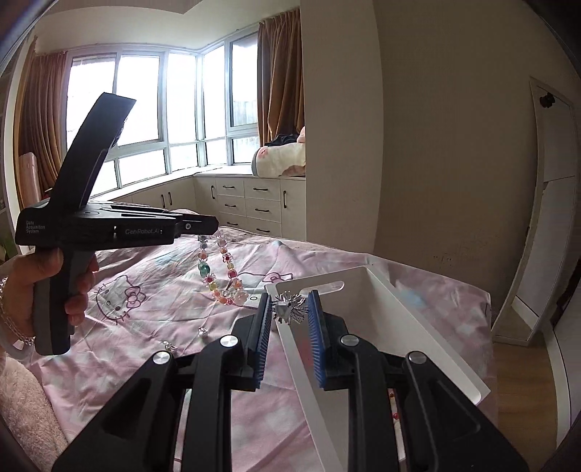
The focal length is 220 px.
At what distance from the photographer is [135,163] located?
6.508 feet

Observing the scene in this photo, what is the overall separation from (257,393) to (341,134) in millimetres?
989

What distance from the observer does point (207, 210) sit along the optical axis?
2105 mm

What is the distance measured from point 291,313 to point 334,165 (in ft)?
3.189

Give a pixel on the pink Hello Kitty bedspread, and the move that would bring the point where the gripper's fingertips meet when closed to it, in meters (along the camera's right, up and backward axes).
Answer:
[145,290], offset (-0.362, -0.086, -0.331)

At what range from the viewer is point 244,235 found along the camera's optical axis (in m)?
0.752

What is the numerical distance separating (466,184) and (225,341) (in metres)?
1.132

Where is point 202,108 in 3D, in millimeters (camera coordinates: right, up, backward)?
(-1173, 1786, -2436)

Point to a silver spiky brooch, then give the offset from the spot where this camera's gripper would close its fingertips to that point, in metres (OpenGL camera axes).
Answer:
[288, 310], offset (-0.002, -0.003, 0.006)

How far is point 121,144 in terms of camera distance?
175.4cm

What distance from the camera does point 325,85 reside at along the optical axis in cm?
83.7

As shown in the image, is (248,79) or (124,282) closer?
(124,282)

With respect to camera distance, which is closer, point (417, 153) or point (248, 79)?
point (417, 153)

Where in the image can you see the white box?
(415, 315)

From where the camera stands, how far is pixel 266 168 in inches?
60.60

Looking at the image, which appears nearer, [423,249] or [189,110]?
[423,249]

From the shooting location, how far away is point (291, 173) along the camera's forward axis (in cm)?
148.6

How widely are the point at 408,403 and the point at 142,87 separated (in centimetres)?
303.7

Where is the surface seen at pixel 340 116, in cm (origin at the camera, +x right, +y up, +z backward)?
(22.3, 56.4, -87.4)

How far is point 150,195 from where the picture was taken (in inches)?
66.50
